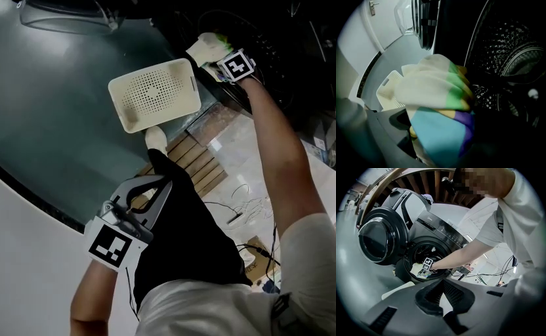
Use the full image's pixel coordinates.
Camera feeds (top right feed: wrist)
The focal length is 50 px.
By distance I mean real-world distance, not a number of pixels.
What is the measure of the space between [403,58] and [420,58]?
0.817 ft

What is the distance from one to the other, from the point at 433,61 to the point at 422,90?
73 mm

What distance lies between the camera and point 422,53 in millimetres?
599

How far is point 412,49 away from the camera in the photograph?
62.8 centimetres

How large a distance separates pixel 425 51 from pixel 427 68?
694 mm

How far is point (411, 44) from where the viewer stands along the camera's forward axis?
68.1 centimetres

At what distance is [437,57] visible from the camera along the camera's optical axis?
111mm

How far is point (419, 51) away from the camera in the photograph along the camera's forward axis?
24.12 inches

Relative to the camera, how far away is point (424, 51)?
62.9cm

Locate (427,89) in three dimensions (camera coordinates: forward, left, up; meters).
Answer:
(0.074, 0.021, -0.011)

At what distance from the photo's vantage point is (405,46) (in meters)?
0.644

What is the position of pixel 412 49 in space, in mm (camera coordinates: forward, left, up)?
(628, 445, 528)

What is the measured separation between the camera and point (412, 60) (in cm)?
53.6

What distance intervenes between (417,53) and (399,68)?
12.73 inches

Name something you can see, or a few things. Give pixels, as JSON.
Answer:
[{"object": "cloth", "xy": [438, 108]}]
